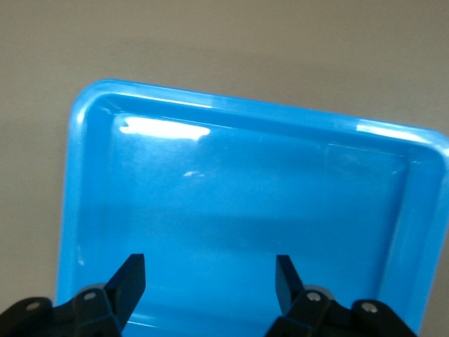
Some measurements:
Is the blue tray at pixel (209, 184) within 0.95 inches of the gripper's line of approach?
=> No.
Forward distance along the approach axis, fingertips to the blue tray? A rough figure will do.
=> About 4 inches.
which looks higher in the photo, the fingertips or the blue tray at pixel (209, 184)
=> The blue tray at pixel (209, 184).
